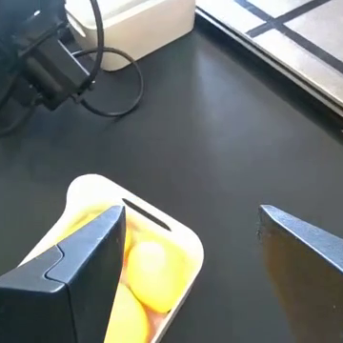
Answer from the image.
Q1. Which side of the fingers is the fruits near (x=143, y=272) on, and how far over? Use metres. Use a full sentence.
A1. The arm's lateral step to align the jaws with the fruits near (x=143, y=272) is 0.034 metres left.

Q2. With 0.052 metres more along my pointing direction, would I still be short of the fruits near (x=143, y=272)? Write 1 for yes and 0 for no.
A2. 1

